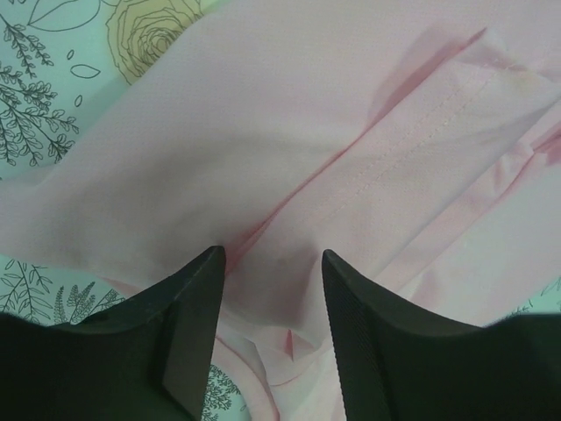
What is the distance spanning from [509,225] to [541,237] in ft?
0.091

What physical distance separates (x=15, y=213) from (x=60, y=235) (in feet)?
0.054

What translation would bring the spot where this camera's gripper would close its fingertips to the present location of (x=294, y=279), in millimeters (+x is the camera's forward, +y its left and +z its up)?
(15, -11, -13)

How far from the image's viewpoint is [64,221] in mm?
129

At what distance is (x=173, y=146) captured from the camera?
133 mm

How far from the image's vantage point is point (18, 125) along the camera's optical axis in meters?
0.130

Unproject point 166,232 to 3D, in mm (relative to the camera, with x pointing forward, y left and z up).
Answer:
(148, 46, -8)

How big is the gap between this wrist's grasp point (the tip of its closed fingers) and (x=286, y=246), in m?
0.012

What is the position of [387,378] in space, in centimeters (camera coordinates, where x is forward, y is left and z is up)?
(6.1, -2.1, -3.0)

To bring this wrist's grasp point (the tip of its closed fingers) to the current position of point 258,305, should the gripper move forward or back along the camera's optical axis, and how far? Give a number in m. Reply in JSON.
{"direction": "forward", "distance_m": 0.019}

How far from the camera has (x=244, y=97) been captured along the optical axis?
13.6 centimetres

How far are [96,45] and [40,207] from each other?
0.063 meters

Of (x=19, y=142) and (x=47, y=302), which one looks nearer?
(x=19, y=142)

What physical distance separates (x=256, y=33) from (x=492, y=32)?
10.0cm

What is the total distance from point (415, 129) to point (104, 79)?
13.0 centimetres

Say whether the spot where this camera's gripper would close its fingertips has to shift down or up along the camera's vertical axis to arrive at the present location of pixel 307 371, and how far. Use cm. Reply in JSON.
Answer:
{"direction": "down", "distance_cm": 7.0}

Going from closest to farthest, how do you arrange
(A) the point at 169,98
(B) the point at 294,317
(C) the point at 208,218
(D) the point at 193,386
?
(D) the point at 193,386 < (A) the point at 169,98 < (C) the point at 208,218 < (B) the point at 294,317

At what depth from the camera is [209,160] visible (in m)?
0.139

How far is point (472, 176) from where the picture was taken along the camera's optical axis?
167mm

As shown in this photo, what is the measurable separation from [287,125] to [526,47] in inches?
4.61

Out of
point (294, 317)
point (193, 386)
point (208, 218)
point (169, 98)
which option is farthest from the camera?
point (294, 317)

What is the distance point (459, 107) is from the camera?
0.152m

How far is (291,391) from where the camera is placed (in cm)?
18.9

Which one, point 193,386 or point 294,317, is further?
point 294,317

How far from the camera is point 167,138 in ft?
0.429

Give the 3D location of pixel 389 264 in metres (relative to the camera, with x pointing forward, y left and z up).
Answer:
(0.178, -0.060, -0.026)

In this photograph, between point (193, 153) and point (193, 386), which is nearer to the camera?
point (193, 386)
